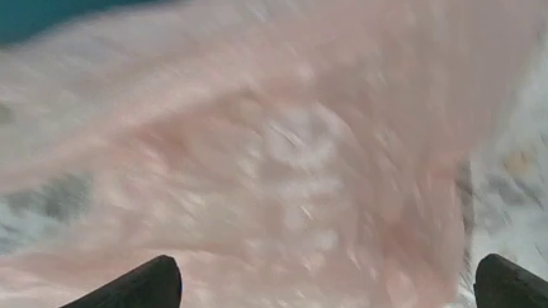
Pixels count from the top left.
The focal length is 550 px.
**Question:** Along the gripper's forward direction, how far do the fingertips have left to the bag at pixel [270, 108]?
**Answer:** Depth-wise, along the approach, the bag at pixel [270, 108] lies in front of the fingers by 206 millimetres.

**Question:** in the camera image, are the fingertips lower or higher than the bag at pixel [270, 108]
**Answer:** The fingertips are lower in the camera image.

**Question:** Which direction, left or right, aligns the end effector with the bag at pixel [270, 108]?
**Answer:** From the hand's current position, the bag at pixel [270, 108] is to the left.

